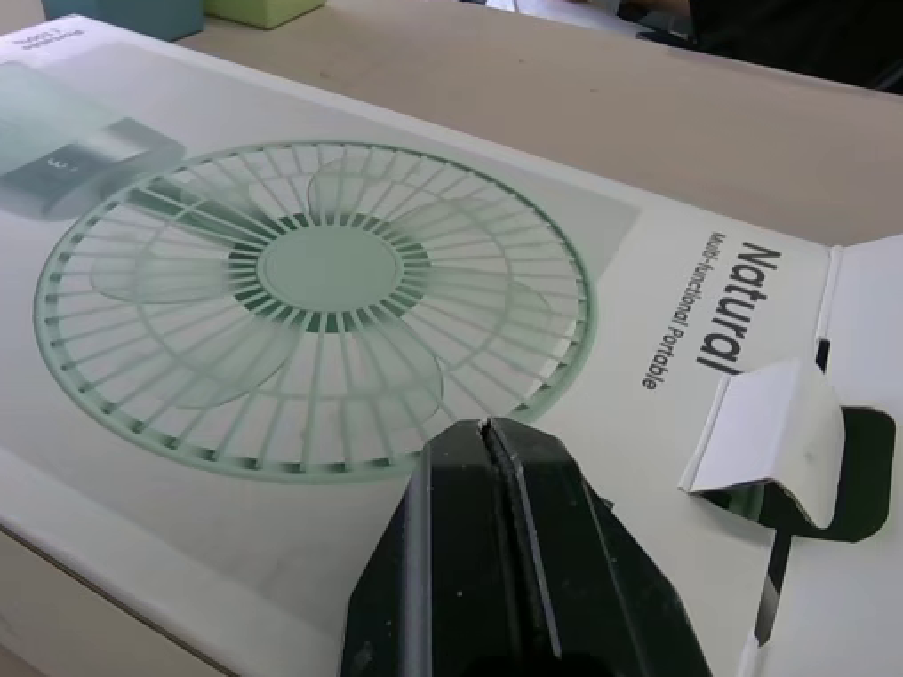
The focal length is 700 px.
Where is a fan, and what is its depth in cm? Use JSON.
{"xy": [272, 311], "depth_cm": 13.4}
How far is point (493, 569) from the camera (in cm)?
6.3
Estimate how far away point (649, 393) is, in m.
0.127
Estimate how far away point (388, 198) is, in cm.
16.6
